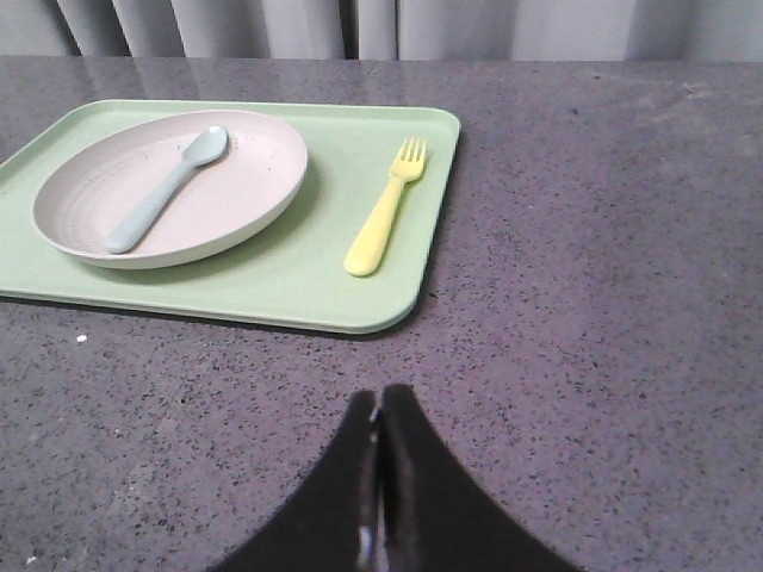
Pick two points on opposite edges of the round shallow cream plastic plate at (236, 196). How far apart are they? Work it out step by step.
Actual span ≈ 19.3 cm
Edges: (35, 224), (307, 157)
Span in the image = sqrt((307 - 35)^2 + (224 - 157)^2) = 280 px
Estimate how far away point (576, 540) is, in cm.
24.2
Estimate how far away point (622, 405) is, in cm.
28.7
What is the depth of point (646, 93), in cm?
52.8
